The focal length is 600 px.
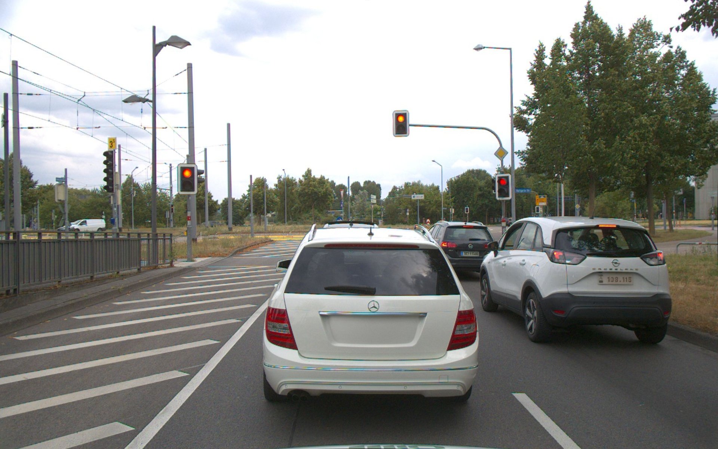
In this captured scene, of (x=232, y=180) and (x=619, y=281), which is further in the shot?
(x=232, y=180)

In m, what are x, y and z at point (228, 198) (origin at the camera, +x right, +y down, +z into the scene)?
(-11.25, -1.76, 49.76)

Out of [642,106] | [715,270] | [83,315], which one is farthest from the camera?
[642,106]

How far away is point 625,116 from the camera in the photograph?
100 ft

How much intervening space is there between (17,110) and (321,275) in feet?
99.7

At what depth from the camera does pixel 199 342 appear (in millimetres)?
7466

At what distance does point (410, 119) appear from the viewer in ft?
79.3

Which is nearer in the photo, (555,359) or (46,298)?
(555,359)

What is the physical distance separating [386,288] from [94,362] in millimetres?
3871

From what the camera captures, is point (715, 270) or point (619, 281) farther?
point (715, 270)

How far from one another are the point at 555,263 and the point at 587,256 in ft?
1.24

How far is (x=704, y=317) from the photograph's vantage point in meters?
8.40

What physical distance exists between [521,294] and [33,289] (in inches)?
325

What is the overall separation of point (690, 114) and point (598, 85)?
8079mm

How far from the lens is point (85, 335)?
8001 millimetres

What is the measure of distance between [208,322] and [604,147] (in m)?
25.7

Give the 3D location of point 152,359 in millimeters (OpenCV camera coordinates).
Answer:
(-2310, 1432, 6571)

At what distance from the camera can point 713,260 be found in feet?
55.7

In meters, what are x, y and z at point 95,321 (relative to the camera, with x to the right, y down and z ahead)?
(-4.04, 1.43, 9.04)

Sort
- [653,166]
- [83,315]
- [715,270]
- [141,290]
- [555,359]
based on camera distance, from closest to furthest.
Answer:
1. [555,359]
2. [83,315]
3. [141,290]
4. [715,270]
5. [653,166]

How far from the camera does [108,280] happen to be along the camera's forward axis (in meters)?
12.6

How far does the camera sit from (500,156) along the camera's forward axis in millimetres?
24137

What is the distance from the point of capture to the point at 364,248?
15.1ft
